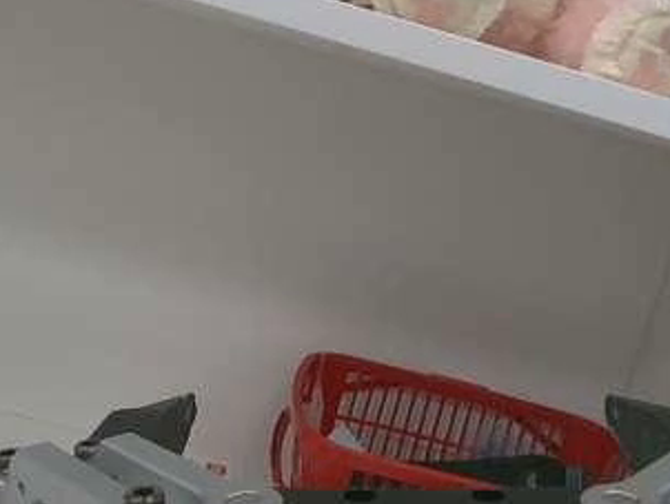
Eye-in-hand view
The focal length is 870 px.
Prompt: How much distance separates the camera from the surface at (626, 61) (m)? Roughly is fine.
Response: 0.43

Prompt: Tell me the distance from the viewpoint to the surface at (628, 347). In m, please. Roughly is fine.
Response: 0.67

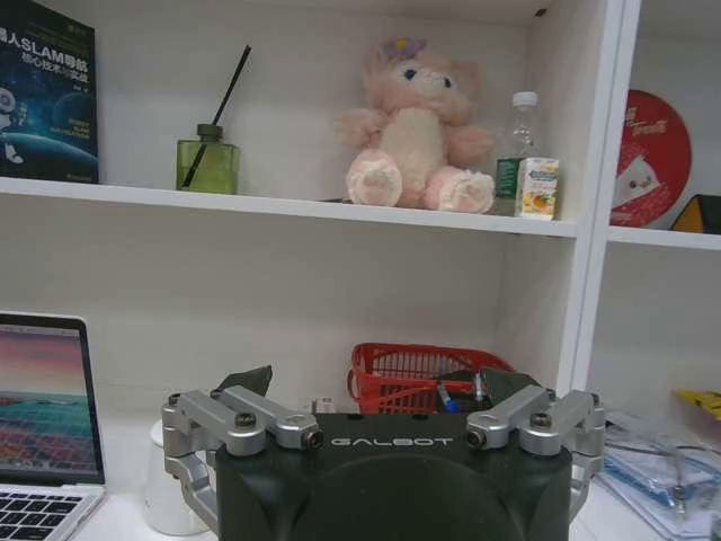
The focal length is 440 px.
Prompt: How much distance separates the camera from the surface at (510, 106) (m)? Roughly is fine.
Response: 0.73

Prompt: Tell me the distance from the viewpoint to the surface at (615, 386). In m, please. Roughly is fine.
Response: 0.80

